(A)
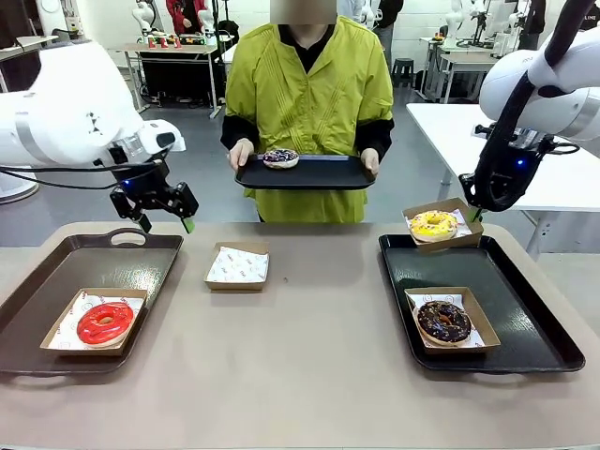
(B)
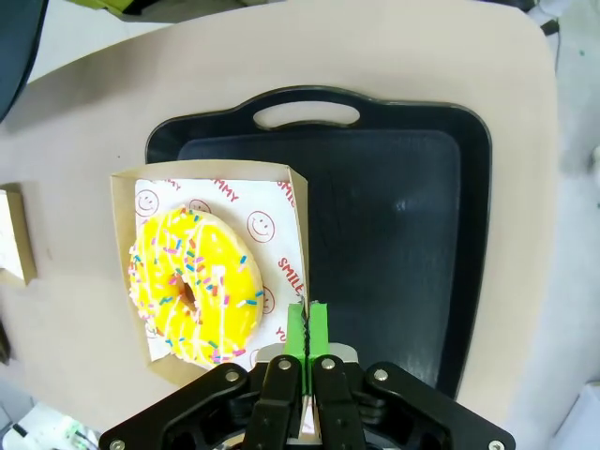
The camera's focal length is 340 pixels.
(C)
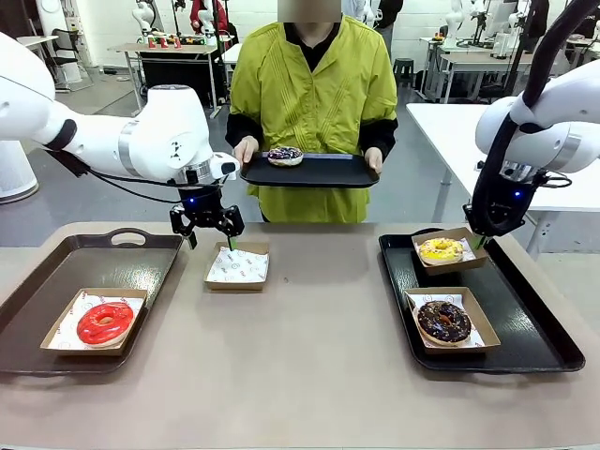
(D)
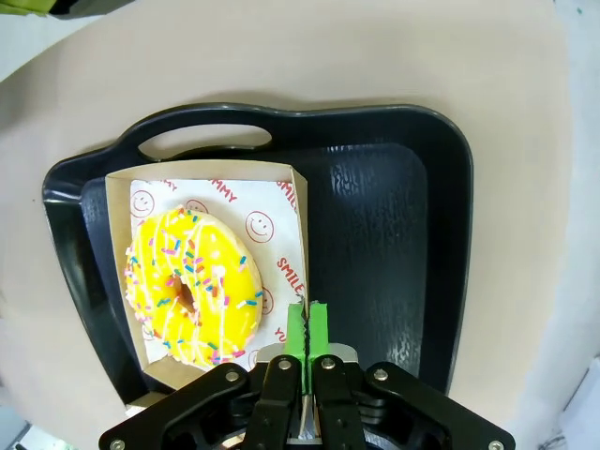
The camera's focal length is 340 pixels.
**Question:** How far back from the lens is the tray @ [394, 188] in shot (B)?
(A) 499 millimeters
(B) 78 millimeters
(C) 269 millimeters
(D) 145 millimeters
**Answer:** (C)

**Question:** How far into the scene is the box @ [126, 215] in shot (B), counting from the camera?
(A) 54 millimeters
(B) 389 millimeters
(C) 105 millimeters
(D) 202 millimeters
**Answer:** (D)

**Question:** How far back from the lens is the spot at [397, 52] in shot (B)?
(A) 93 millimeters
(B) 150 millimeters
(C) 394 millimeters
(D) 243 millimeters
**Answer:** (D)

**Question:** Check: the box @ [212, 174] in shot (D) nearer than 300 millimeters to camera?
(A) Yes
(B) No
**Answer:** (A)

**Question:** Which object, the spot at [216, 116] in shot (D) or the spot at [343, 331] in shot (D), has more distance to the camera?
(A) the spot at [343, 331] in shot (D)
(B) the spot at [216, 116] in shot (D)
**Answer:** (A)

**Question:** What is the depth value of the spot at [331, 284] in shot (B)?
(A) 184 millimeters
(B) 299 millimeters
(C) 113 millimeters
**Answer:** (B)

